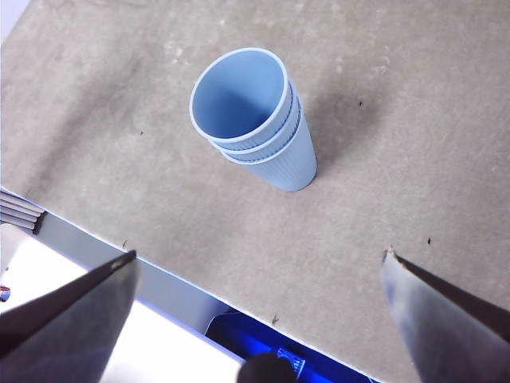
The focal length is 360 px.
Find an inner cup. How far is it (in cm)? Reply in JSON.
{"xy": [237, 93], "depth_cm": 31.5}
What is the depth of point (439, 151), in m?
0.349
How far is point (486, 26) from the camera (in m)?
0.374
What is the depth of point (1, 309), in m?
0.488
